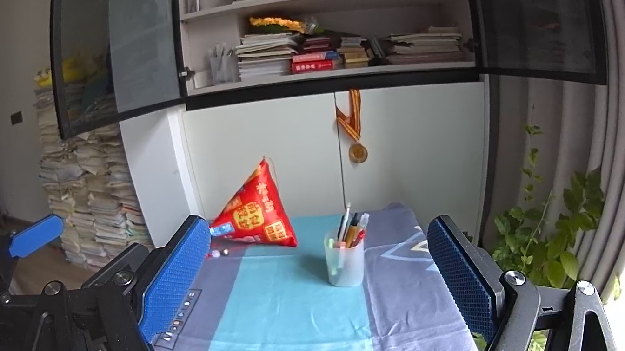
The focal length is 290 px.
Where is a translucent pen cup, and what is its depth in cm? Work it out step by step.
Location: (344, 261)
Edges: (325, 258), (364, 257)
Apparent size = sqrt((364 - 325)^2 + (258 - 257)^2) = 39 px
Real size: about 6.6 cm
Distance from the camera = focal length * real size / apparent size = 290 * 6.6 / 39 = 49.1 cm
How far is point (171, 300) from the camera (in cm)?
7.7
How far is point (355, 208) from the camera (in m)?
0.963
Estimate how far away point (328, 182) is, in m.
0.942
